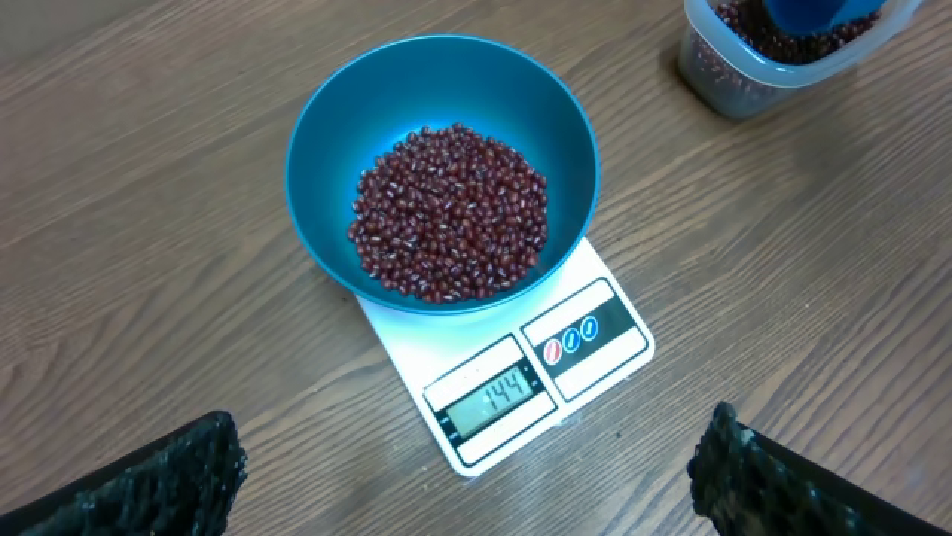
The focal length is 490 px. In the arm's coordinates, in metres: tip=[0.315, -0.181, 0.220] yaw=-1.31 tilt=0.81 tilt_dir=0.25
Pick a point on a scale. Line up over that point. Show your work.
Scale: pixel (503, 367)
Going straight down, the gripper lands at: (470, 445)
Error right in the picture ≈ 0.020 m
Error up in the picture ≈ 0.047 m
Picture right, in the arm's axes = (cos(yaw), sin(yaw)) = (cos(-1.31), sin(-1.31)) = (0.258, -0.966)
Picture up, in the arm's axes = (-sin(yaw), cos(yaw)) = (0.966, 0.258)
Move = error right × picture right + error up × picture up = 0.020 × (0.258, -0.966) + 0.047 × (0.966, 0.258) = (0.051, -0.007) m
Goal = tip + move = (0.315, -0.181) + (0.051, -0.007) = (0.366, -0.188) m
Distance to move = √(0.051² + (-0.007)²) = 0.051 m
Lined up before the move (within 0.02 m)? 0.051 ≥ 0.02, so no
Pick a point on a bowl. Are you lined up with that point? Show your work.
Bowl: pixel (435, 81)
Going straight down, the gripper lands at: (470, 445)
Error right in the picture ≈ -0.027 m
Error up in the picture ≈ 0.218 m
Picture right, in the arm's axes = (cos(yaw), sin(yaw)) = (cos(-1.31), sin(-1.31)) = (0.258, -0.966)
Picture up, in the arm's axes = (-sin(yaw), cos(yaw)) = (0.966, 0.258)
Move = error right × picture right + error up × picture up = -0.027 × (0.258, -0.966) + 0.218 × (0.966, 0.258) = (0.204, 0.082) m
Goal = tip + move = (0.315, -0.181) + (0.204, 0.082) = (0.519, -0.099) m
Distance to move = √(0.204² + 0.082²) = 0.220 m
Lined up (within 0.02 m)? 0.220 ≥ 0.02, so no
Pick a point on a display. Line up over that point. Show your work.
Display: pixel (491, 401)
Going straight down, the gripper lands at: (470, 445)
Error right in the picture ≈ 0.012 m
Error up in the picture ≈ 0.026 m
Picture right, in the arm's axes = (cos(yaw), sin(yaw)) = (cos(-1.31), sin(-1.31)) = (0.258, -0.966)
Picture up, in the arm's axes = (-sin(yaw), cos(yaw)) = (0.966, 0.258)
Move = error right × picture right + error up × picture up = 0.012 × (0.258, -0.966) + 0.026 × (0.966, 0.258) = (0.028, -0.005) m
Goal = tip + move = (0.315, -0.181) + (0.028, -0.005) = (0.343, -0.186) m
Distance to move = √(0.028² + (-0.005)²) = 0.028 m
Lined up before the move (within 0.02 m)? 0.028 ≥ 0.02, so no
